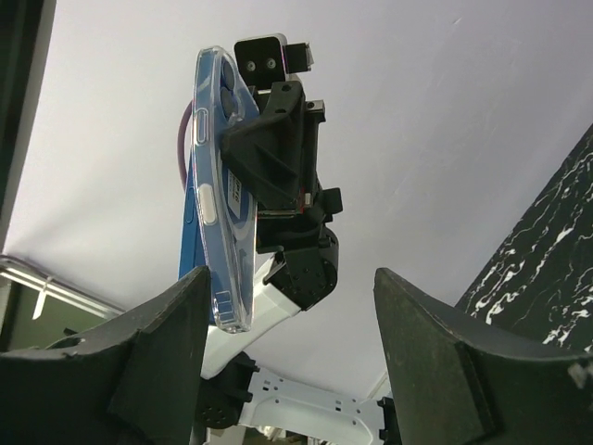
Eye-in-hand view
1. What's the range from the camera to point (560, 78)? Measure in mm. Return JSON.
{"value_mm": 615}
2. Could you check if point (547, 108) is closer to the camera than 1500 millimetres? Return JSON.
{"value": true}
3. Camera-to-point (215, 388) range? Measure in mm. Return JSON.
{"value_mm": 467}
4. Say which is nearer to the lens: point (149, 390) or point (410, 62). Return JSON.
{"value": "point (149, 390)"}
